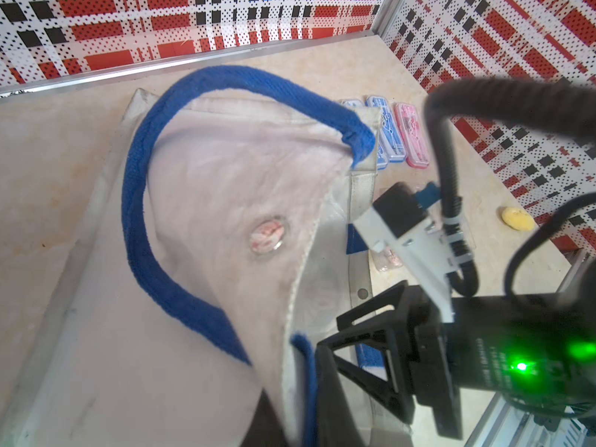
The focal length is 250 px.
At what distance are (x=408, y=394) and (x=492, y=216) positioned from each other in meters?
0.522

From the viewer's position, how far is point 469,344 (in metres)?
0.162

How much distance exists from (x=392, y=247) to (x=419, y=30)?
0.748 meters

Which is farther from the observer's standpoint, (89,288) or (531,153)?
(531,153)

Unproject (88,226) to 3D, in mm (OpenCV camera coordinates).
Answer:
(-268, 3, 319)

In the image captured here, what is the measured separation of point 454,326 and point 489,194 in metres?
0.528

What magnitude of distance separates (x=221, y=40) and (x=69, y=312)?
1.722ft

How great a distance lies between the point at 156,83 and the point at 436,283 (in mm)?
508

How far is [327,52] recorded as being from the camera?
60.5 cm

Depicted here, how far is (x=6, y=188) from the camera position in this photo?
0.312 metres

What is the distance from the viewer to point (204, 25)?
48.6 centimetres

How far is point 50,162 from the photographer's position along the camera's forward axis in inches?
13.31

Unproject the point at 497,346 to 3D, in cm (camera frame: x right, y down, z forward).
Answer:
(12.2, 7.0, 15.3)

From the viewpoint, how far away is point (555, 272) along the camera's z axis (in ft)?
1.737

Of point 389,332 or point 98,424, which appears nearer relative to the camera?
point 389,332

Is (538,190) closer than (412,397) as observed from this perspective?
No

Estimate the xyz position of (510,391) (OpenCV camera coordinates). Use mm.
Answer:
(126, 93, 149)

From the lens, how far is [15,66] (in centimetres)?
37.1

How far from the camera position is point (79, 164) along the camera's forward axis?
34.8cm

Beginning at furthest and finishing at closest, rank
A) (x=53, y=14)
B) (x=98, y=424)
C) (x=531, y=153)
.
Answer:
(x=531, y=153) > (x=53, y=14) > (x=98, y=424)

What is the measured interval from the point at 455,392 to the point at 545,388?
45mm

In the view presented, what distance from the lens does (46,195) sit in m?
0.322

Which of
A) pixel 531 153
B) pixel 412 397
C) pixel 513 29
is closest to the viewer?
pixel 412 397
